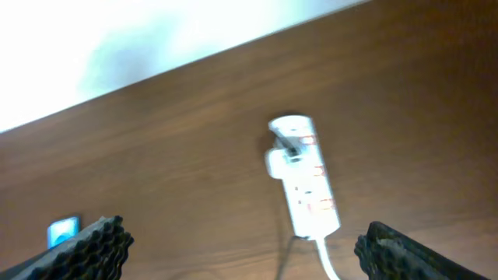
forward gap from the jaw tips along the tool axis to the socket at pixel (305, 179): 0.281 m.
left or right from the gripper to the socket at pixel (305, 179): Right.
